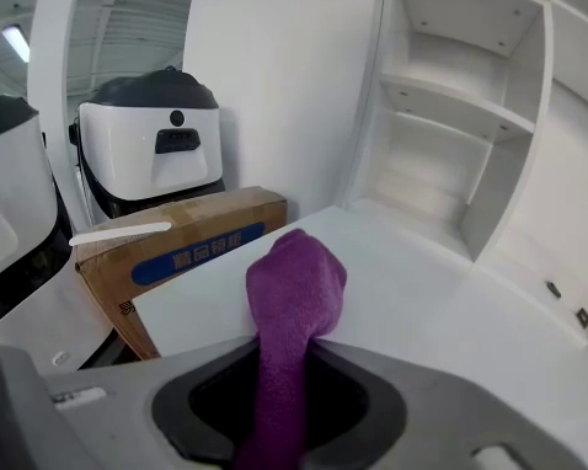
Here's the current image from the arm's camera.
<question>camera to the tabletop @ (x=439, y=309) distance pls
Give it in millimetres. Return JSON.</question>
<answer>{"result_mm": 169}</answer>
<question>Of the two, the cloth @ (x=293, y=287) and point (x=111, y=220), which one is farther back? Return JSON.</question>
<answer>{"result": "point (x=111, y=220)"}</answer>
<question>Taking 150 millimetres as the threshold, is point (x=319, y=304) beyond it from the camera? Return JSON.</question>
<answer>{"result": false}</answer>
